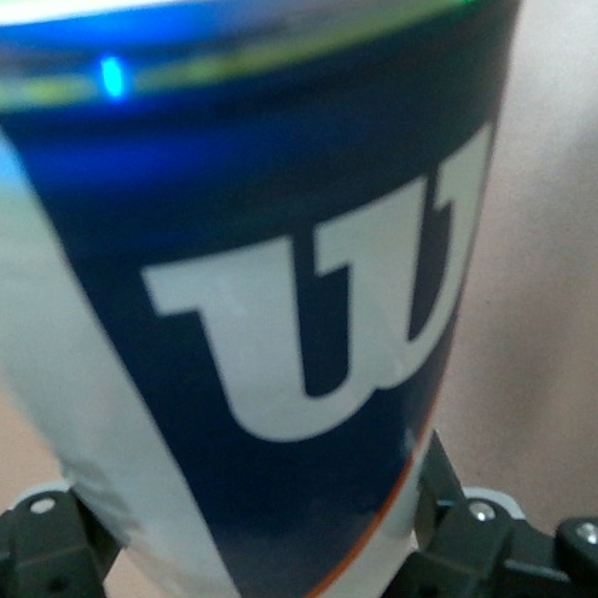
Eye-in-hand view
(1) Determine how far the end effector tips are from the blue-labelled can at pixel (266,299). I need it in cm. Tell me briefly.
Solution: 11.8 cm, roughly.
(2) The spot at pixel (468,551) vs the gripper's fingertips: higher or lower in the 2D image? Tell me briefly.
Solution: In the 2D image, the spot at pixel (468,551) appears lower than the gripper's fingertips.
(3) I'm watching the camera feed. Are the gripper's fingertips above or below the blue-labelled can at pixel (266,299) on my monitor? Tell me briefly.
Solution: The gripper's fingertips appear below the blue-labelled can at pixel (266,299) in the picture.
